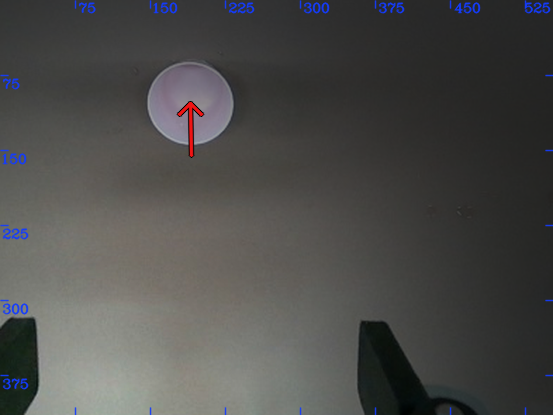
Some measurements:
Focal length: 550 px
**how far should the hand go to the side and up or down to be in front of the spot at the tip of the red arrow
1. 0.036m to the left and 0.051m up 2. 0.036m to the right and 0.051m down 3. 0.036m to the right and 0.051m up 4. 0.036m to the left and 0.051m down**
1.

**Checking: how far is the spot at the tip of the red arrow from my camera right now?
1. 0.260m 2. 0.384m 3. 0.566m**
3.

